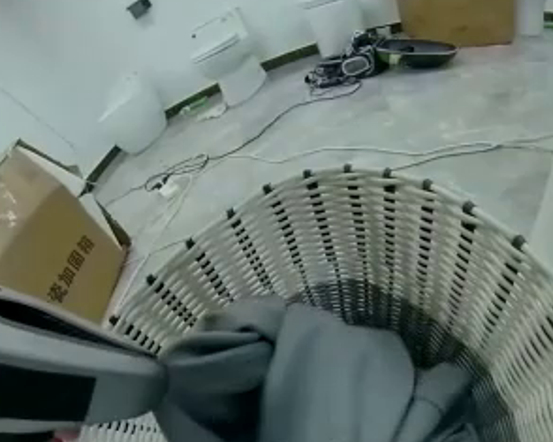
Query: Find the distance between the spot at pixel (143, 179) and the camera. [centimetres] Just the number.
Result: 192.9
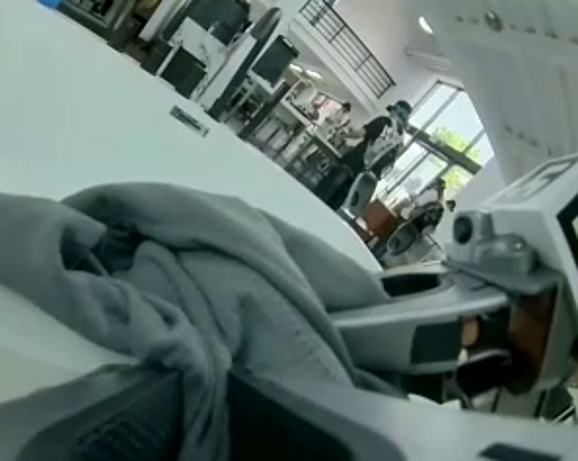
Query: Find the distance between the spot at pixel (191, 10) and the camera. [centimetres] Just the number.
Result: 228.7
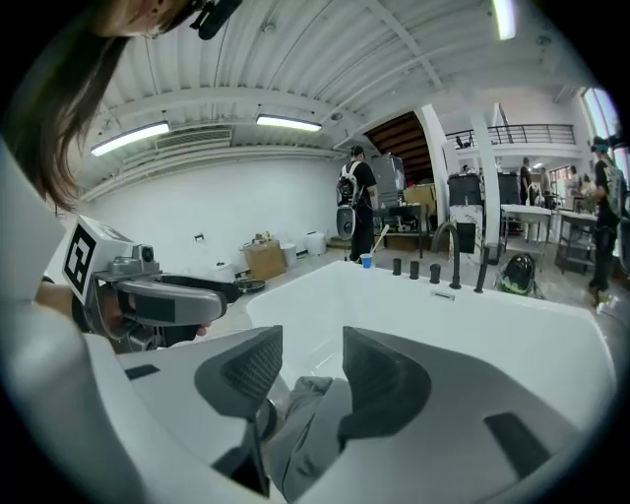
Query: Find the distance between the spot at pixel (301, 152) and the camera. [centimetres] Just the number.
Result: 307.9
